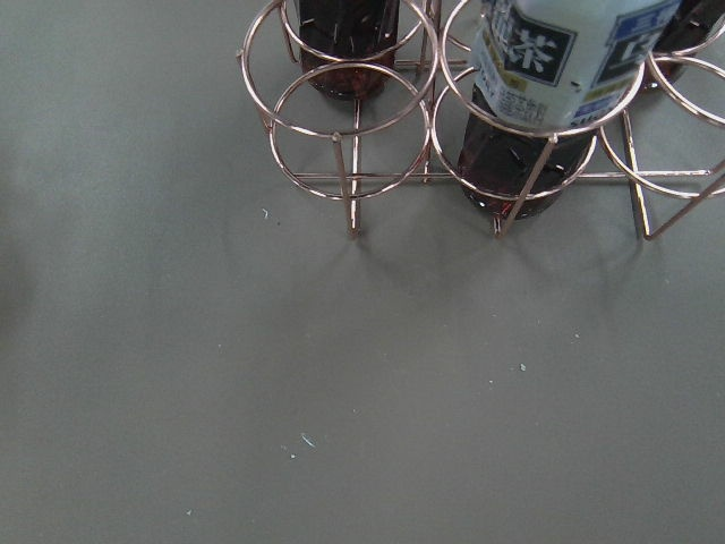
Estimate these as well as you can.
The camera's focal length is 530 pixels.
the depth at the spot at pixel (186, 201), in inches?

13.6 in

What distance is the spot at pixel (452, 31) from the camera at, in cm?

37.5 cm

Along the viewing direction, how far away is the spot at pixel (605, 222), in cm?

32.5 cm

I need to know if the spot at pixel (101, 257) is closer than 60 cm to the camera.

Yep

